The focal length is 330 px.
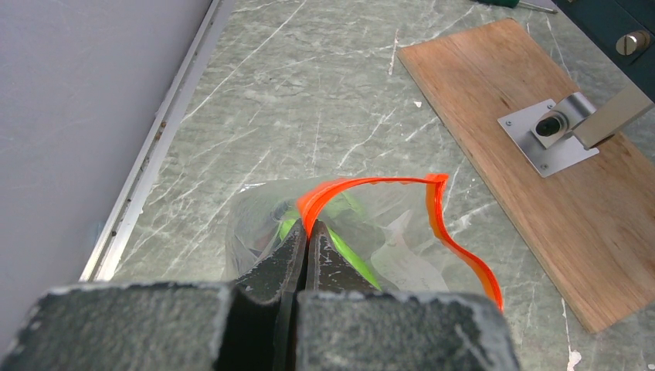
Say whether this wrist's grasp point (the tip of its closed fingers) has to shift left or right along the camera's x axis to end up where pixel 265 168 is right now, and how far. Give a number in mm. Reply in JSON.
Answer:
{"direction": "left", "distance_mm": 73}

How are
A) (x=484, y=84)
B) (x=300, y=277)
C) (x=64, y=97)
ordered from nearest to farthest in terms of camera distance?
(x=300, y=277)
(x=64, y=97)
(x=484, y=84)

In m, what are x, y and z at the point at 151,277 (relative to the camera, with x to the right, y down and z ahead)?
(-0.195, 0.100, 0.367)

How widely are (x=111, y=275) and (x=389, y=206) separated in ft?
1.082

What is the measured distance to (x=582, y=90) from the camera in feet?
1.673

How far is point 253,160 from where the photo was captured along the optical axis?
0.434m

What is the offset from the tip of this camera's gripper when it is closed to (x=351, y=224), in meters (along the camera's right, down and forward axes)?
(0.036, 0.027, 0.251)

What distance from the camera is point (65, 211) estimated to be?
0.364 metres

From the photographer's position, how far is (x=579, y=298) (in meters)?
0.362

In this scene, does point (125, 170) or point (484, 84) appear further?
point (484, 84)

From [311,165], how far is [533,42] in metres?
0.422

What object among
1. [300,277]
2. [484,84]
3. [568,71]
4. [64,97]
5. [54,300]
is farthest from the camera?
[568,71]

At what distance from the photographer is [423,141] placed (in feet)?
1.499

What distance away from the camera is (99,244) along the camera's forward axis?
0.401 metres

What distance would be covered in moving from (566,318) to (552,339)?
31mm

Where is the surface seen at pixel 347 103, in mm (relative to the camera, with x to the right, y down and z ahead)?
(31, -122, 481)

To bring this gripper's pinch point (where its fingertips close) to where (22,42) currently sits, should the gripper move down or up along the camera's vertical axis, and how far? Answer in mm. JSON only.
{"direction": "up", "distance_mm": 146}

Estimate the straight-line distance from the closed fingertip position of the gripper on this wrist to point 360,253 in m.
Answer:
0.248

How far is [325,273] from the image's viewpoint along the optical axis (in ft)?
0.282

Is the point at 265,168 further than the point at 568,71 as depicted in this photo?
No

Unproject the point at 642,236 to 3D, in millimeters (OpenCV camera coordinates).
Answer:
(380, 58, 397)

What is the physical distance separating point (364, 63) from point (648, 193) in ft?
1.364

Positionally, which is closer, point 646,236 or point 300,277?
point 300,277

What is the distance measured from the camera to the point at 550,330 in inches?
14.12

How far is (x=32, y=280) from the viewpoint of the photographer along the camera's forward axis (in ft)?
1.117

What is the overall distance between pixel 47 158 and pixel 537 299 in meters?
0.545

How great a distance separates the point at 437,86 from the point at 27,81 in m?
0.475
